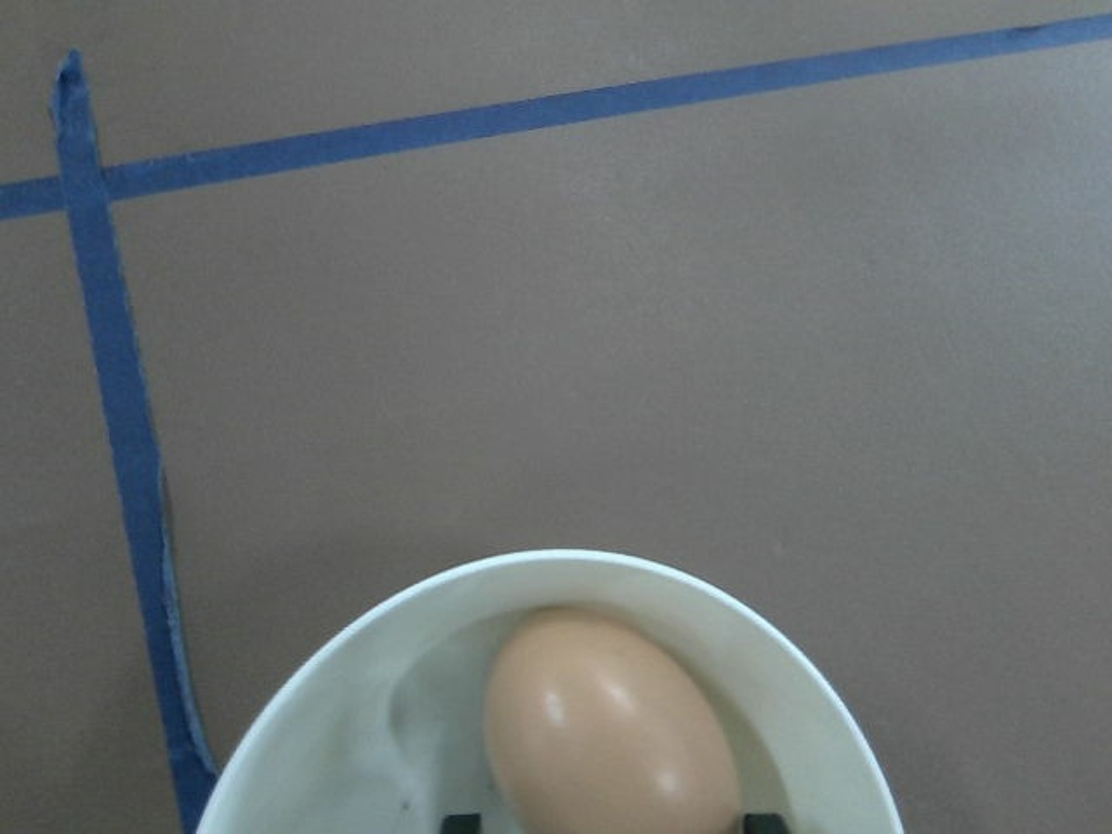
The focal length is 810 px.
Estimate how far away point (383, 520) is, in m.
0.187
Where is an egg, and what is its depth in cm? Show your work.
Position in the image: (608, 730)
Opposite edges: (485, 721), (716, 721)
Span in the image = 716 - 485 = 231 px
Actual span ≈ 4.5 cm
Depth = focal length * actual span / span in the image = 810 * 4.5 / 231 = 15.8 cm
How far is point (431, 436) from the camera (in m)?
0.195
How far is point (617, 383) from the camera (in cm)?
20.8
